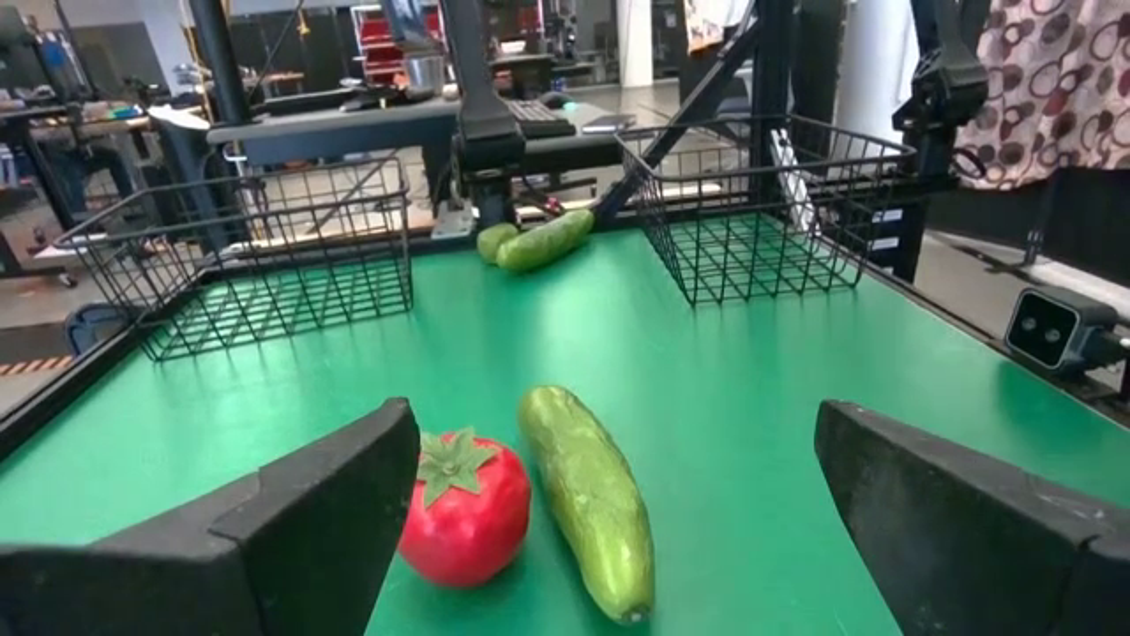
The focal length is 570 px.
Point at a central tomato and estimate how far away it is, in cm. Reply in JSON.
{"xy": [463, 509], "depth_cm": 25.2}
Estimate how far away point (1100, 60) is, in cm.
241.0
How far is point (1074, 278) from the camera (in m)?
2.900
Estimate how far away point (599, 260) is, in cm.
67.3
